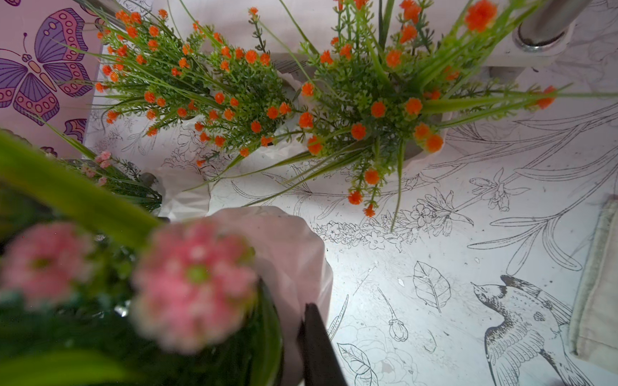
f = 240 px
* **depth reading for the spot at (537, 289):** 24.2 cm
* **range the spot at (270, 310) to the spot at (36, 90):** 77.5 cm
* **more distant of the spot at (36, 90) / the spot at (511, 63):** the spot at (36, 90)
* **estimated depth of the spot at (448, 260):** 26.7 cm
